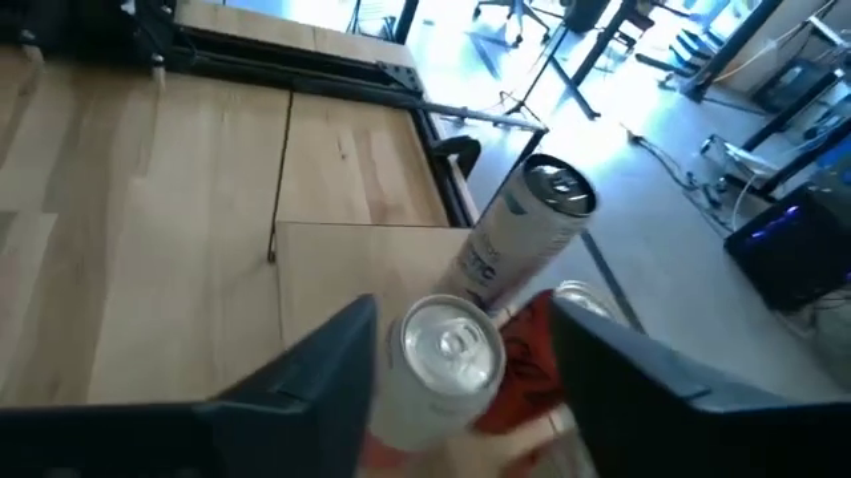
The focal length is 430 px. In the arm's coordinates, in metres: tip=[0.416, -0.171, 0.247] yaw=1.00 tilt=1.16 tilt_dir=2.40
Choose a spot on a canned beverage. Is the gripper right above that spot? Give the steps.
Canned beverage: at (442, 365)
Going straight down, the gripper lands: below the image
Gap right in the image ≈ 0.027 m
Gap up in the image ≈ 0.034 m
Image right, in the arm's axes = (cos(yaw), sin(yaw)) = (cos(1.00), sin(1.00)) = (0.540, 0.841)
Image up, in the arm's axes = (-sin(yaw), cos(yaw)) = (-0.841, 0.540)
Move = gap right × image right + gap up × image up = 0.027 × (0.540, 0.841) + 0.034 × (-0.841, 0.540) = (-0.014, 0.041) m
Target = tip + move = (0.416, -0.171) + (-0.014, 0.041) = (0.402, -0.130) m
Distance to move = √((-0.014)² + 0.041²) = 0.043 m
Lined up (within 0.02 m)? 0.043 ≥ 0.02, so no
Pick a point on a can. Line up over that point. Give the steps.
Can: at (541, 207)
Going straight down, the gripper lands: below the image
Gap right in the image ≈ 0.077 m
Gap up in the image ≈ 0.129 m
Image right, in the arm's axes = (cos(yaw), sin(yaw)) = (cos(1.00), sin(1.00)) = (0.540, 0.841)
Image up, in the arm's axes = (-sin(yaw), cos(yaw)) = (-0.841, 0.540)
Move = gap right × image right + gap up × image up = 0.077 × (0.540, 0.841) + 0.129 × (-0.841, 0.540) = (-0.067, 0.134) m
Target = tip + move = (0.416, -0.171) + (-0.067, 0.134) = (0.349, -0.037) m
Distance to move = √((-0.067)² + 0.134²) = 0.150 m
Already lined up (within 0.02 m)? 0.150 ≥ 0.02, so no
